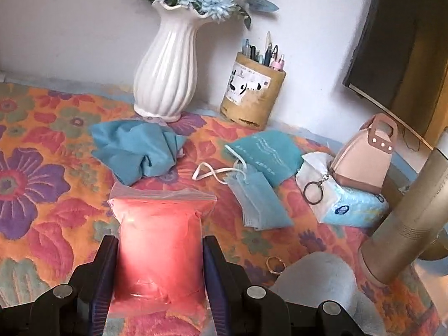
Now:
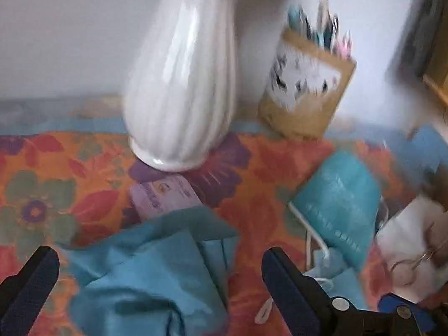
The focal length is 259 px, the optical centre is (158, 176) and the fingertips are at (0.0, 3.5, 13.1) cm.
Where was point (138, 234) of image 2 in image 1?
[133, 126]
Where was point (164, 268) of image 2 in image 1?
[144, 135]
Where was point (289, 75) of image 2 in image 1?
[237, 81]
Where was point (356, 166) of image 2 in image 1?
[283, 139]
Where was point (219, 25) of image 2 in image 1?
[185, 43]
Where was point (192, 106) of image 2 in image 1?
[168, 81]
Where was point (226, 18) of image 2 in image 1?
[189, 40]
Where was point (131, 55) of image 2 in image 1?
[139, 64]
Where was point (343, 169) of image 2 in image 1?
[272, 139]
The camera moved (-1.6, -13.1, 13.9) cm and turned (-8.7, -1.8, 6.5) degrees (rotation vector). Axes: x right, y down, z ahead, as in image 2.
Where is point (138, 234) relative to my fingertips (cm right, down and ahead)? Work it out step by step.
In image 1: (133, 126)
Lens distortion: small
With the camera's turn undone = (133, 126) rotated by (8.7, 1.8, -6.5) degrees = (132, 87)
Parallax in y = 87 − 234 = -147 px
Pixels from centre = 87 − 176 = -89 px
Depth = (focal length × move down − pixels from centre × move ahead) / parallax = (259 × (-13.1) − (-89) × 13.9) / (-147) = (-3392.9 − (-1237.1)) / (-147) = -2155.8 / (-147) = 14.7 cm
Right of the camera = (x − centre x) × depth / focal length = (138 − 158) × 14.7 / 259 = -1.1 cm
Down from the camera = (y − centre y) × depth / focal length = (234 − 176) × 14.7 / 259 = 3.3 cm
Offset = (right, down, depth) − fingertips = (-1.1, 3.3, 14.7) − (0.0, 3.5, 13.1) = (-1.1, -0.2, 1.6) cm
Between the fingers? no
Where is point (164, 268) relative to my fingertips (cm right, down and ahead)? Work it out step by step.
In image 1: (144, 135)
Lens distortion: small
With the camera's turn undone = (144, 135) rotated by (8.7, 1.8, -6.5) degrees = (145, 95)
Parallax in y = 95 − 268 = -173 px
Pixels from centre = 95 − 176 = -81 px
Depth = (focal length × move down − pixels from centre × move ahead) / parallax = (259 × (-13.1) − (-81) × 13.9) / (-173) = (-3392.9 − (-1125.9)) / (-173) = -2267 / (-173) = 13.1 cm
Right of the camera ≈ 0.3 cm
Down from the camera ≈ 4.9 cm
Offset = (right, down, depth) − fingertips = (0.3, 4.9, 13.1) − (0.0, 3.5, 13.1) = (0.3, 1.4, 0.0) cm
Between the fingers? maybe
